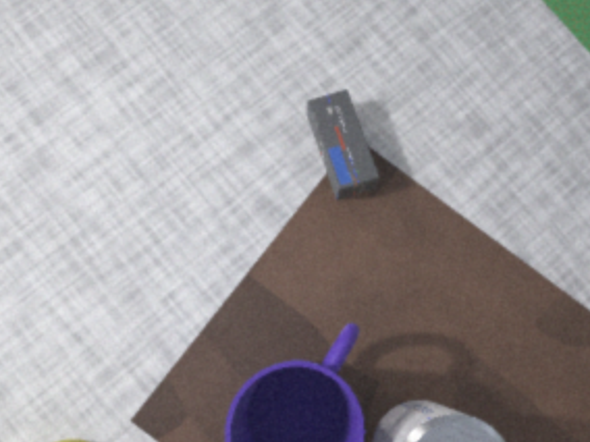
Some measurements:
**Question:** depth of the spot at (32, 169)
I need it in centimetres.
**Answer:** Close to 45.6 centimetres.

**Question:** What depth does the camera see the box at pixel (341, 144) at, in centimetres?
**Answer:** Close to 42.6 centimetres.

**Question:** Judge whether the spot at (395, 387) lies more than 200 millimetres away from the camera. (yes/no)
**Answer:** Yes.

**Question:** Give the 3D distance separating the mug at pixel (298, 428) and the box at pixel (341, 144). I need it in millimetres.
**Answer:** About 224 millimetres.

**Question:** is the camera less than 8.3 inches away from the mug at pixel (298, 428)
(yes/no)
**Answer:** No.

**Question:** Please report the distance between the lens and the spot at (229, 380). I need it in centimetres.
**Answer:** Around 40.9 centimetres.

